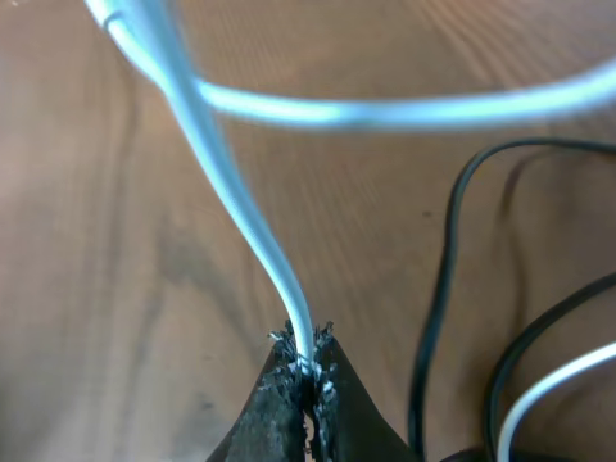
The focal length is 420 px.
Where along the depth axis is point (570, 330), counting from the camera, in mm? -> 173 mm.
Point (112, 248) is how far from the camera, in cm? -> 24.8 cm.
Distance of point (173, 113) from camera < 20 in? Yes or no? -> Yes.
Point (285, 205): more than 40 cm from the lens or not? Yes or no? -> No.
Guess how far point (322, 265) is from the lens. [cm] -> 21.3 cm.
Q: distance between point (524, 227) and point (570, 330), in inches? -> 2.0 in.
